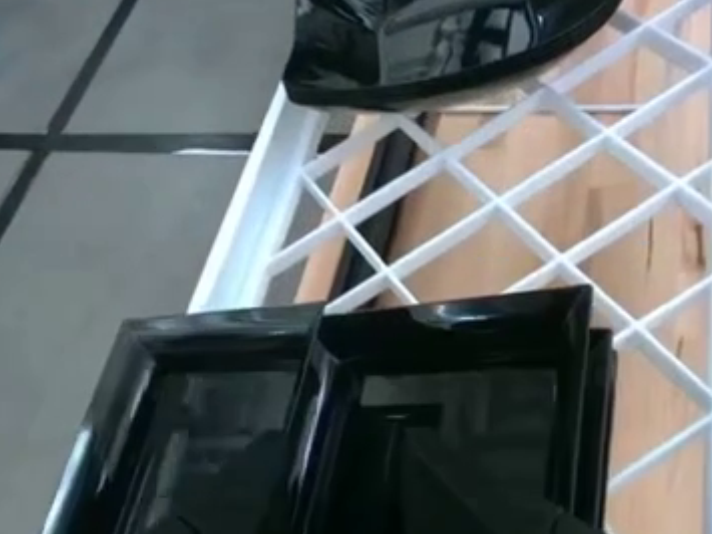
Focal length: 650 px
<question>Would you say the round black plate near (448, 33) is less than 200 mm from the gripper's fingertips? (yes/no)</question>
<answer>yes</answer>
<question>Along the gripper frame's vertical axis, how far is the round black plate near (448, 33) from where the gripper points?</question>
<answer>77 mm up</answer>
